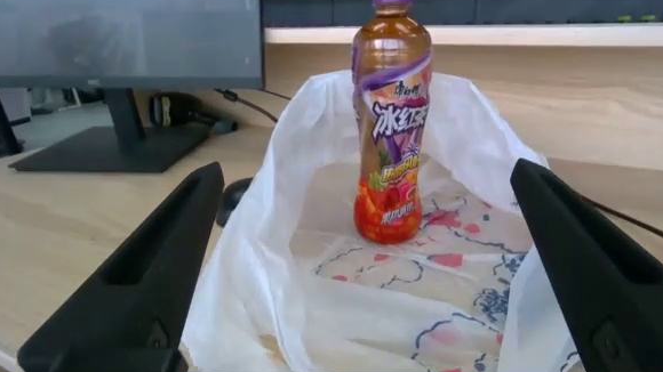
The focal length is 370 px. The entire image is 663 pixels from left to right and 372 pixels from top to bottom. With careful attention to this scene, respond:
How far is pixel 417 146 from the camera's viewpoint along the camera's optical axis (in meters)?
0.32

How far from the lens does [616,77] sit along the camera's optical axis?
440mm

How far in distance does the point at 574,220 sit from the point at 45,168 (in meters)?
0.64

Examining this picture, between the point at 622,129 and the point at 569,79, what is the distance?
96mm

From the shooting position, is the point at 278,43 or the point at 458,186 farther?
the point at 278,43

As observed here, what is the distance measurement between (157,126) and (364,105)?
1.721 ft

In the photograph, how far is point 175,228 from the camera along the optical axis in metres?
0.09

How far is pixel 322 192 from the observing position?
40.0cm

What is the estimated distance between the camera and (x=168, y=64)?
0.53 metres

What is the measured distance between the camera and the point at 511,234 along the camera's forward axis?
0.34 metres

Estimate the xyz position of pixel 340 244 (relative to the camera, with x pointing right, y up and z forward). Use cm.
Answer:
(0.8, -5.4, 34.3)

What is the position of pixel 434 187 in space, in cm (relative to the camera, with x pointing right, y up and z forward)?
(11.5, -0.2, 41.3)

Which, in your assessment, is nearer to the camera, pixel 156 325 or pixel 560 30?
pixel 156 325

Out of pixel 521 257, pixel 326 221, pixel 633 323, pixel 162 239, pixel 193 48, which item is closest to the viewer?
pixel 633 323

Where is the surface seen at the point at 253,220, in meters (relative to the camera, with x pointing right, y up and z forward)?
(-0.055, -0.025, 0.267)

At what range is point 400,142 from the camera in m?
0.30

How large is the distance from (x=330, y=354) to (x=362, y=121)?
182 millimetres

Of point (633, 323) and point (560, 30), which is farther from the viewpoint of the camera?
point (560, 30)

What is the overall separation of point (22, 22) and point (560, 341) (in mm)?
713

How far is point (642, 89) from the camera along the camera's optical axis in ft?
1.43

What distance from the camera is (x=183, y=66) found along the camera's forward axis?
524mm

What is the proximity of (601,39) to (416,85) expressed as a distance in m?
0.23

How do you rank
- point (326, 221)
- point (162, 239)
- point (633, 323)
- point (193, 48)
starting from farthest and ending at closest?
1. point (193, 48)
2. point (326, 221)
3. point (162, 239)
4. point (633, 323)
